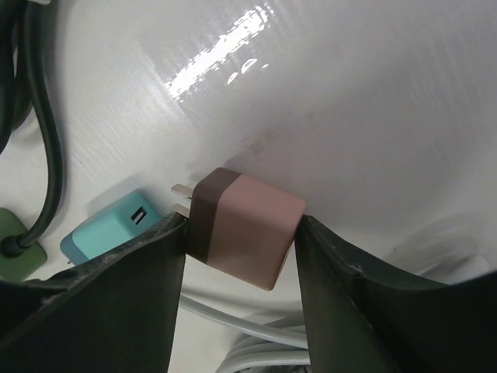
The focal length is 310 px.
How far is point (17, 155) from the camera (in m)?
0.166
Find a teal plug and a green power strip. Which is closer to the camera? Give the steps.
Teal plug: at (123, 221), depth ≈ 14.4 cm
Green power strip: at (14, 268), depth ≈ 17.6 cm
Depths: 14.4 < 17.6
Closer to the camera: teal plug
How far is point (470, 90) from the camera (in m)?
0.114
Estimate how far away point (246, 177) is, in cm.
13.9
